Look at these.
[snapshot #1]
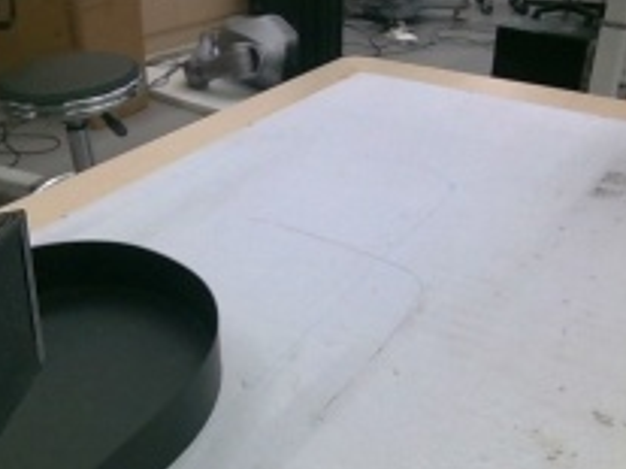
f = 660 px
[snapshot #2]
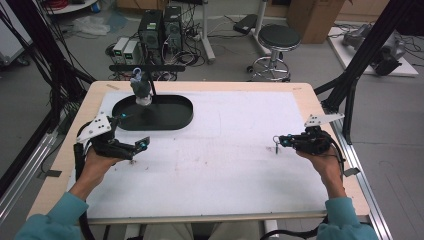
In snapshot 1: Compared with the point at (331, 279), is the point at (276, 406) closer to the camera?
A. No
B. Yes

B. Yes

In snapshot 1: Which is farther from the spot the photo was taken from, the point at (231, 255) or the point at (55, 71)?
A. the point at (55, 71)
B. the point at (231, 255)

A. the point at (55, 71)

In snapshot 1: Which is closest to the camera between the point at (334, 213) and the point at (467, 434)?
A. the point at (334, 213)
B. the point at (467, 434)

B. the point at (467, 434)

